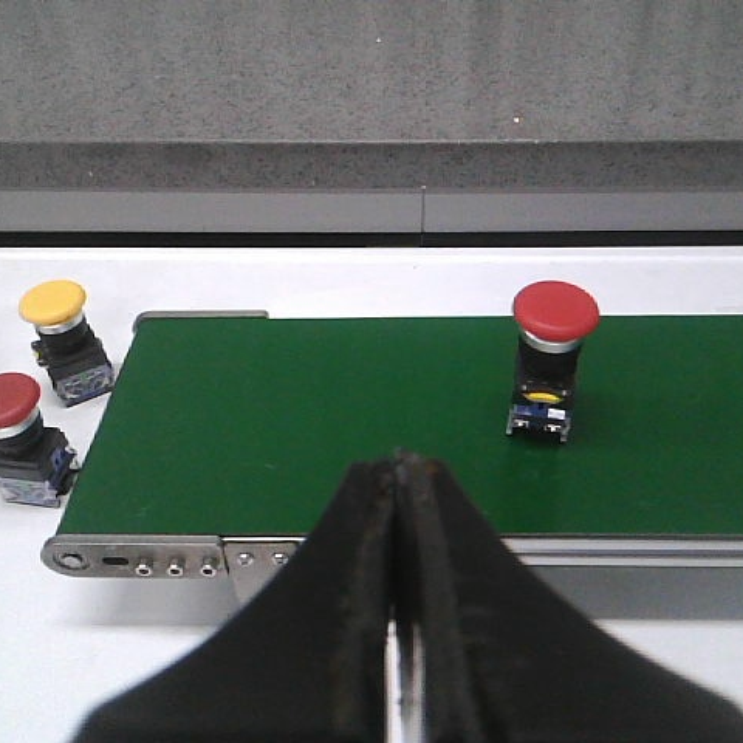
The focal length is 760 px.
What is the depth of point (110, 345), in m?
0.534
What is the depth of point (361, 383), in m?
0.409
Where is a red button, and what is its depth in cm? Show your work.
Location: (554, 310)
Edges: (514, 311), (598, 311)
Size in pixels = 598 - 514 = 84 px
True size ~ 3.7 cm
Distance from the camera = focal length * true size / size in pixels = 760 * 3.7 / 84 = 33.5 cm
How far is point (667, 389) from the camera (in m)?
0.402
